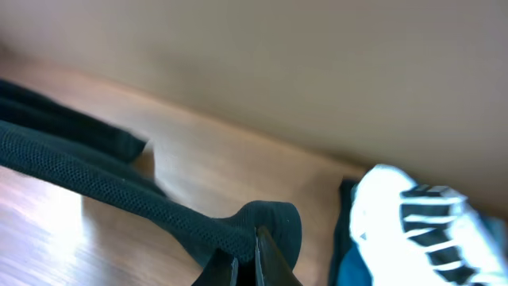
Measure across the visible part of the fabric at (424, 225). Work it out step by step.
Physical span ≈ 22.6 cm
Endpoints: (350, 225), (482, 225)
Span in the image = 482 − 350 = 132 px
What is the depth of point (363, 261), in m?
0.408
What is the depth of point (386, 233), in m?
0.376
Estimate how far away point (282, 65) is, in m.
0.442
